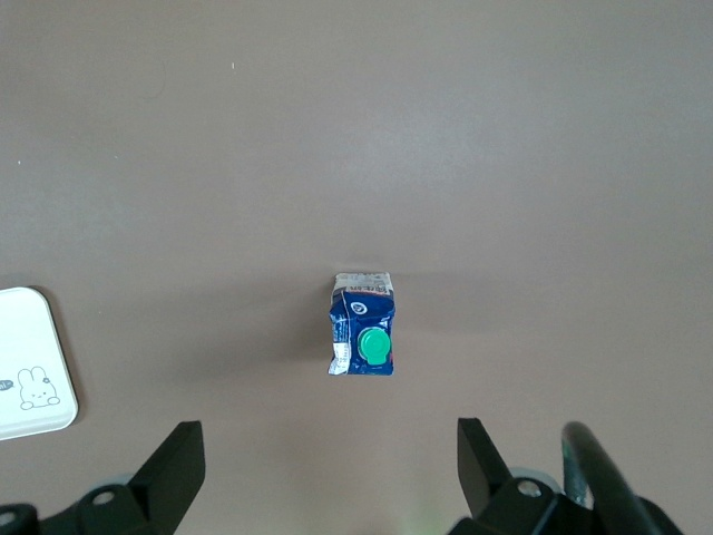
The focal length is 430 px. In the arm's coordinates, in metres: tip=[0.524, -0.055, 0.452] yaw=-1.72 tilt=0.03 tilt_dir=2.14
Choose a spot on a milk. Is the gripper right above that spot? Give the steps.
Milk: at (362, 339)
Where the gripper would land: (356, 267)
Gap right in the picture ~ 0.010 m
Gap up in the picture ~ -0.044 m
Picture right, in the arm's axes = (cos(yaw), sin(yaw)) = (cos(-1.72), sin(-1.72)) = (-0.149, -0.989)
Picture up, in the arm's axes = (-sin(yaw), cos(yaw)) = (0.989, -0.149)
Move = gap right * picture right + gap up * picture up = 0.010 * (-0.149, -0.989) + (-0.044) * (0.989, -0.149) = (-0.045, -0.003) m
Target = tip + move = (0.524, -0.055) + (-0.045, -0.003) = (0.479, -0.058) m
Length of the move = sqrt((-0.045)**2 + (-0.003)**2) = 0.045 m
Lined up (within 0.02 m)? 0.045 >= 0.02, so no
